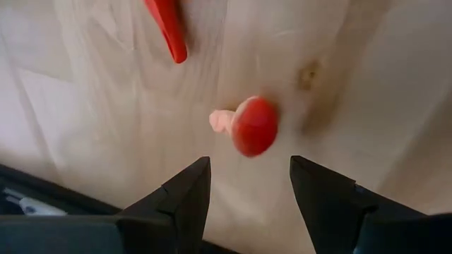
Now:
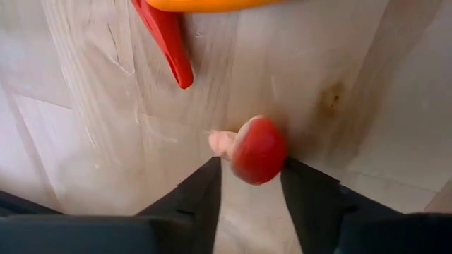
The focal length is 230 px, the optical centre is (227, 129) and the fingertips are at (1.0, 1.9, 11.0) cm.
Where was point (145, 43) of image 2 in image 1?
[144, 21]
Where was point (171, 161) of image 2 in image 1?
[166, 134]
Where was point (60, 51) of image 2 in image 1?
[64, 28]
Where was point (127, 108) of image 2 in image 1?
[126, 83]
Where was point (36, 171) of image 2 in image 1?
[36, 142]
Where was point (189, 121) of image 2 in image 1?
[183, 94]
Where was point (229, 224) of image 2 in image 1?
[218, 193]
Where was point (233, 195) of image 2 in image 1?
[223, 165]
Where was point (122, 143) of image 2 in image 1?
[121, 117]
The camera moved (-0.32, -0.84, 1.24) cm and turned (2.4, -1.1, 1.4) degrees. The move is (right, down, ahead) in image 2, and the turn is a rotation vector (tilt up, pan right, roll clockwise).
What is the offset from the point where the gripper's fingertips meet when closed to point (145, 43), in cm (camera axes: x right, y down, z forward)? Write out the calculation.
Same point in image 1: (144, 21)
Lens distortion: small
With the camera's turn undone = (144, 21) rotated by (-2.4, 1.1, -1.4) degrees = (148, 35)
Shift in y = 35 - 43 = -8 px, too small to triangulate
Depth by eye ~ 9.7 cm
Right of the camera = (x - centre x) * depth / focal length = (145 - 227) * 9.7 / 230 = -3.5 cm
Down from the camera = (y - centre y) * depth / focal length = (43 - 129) * 9.7 / 230 = -3.6 cm
Offset = (right, down, depth) - fingertips = (-3.5, -3.6, 9.7) - (1.0, 1.9, 11.0) = (-4.5, -5.5, -1.3) cm
Is that point where the fingertips would close? no
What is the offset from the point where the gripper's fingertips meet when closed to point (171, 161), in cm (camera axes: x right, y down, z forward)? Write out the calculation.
Same point in image 1: (166, 134)
Lens distortion: small
With the camera's turn undone = (166, 134) rotated by (-2.4, 1.1, -1.4) degrees = (171, 145)
Shift in y = 145 - 161 = -16 px
Pixels from centre = 145 - 129 = 16 px
Depth = (focal length * move down - pixels from centre * move ahead) / shift = (230 * (-0.84) - 16 * 1.24) / (-16) = (-193.2 - 19.84) / (-16) = -213.04 / (-16) = 13.3 cm
Right of the camera = (x - centre x) * depth / focal length = (171 - 227) * 13.3 / 230 = -3.2 cm
Down from the camera = (y - centre y) * depth / focal length = (161 - 129) * 13.3 / 230 = 1.9 cm
Offset = (right, down, depth) - fingertips = (-3.2, 1.9, 13.3) - (1.0, 1.9, 11.0) = (-4.2, 0.0, 2.3) cm
Is that point where the fingertips would close? no
